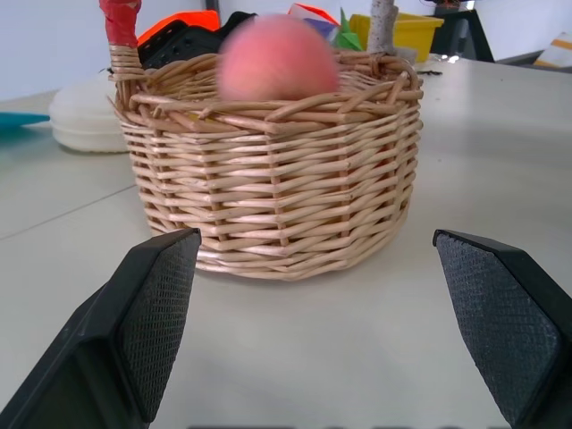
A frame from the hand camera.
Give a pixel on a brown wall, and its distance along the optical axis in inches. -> brown wall not visible
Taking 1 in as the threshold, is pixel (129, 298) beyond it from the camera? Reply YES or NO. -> YES
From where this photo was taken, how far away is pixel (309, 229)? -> 7.7 in
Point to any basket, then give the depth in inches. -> (276, 188), 7.0 in
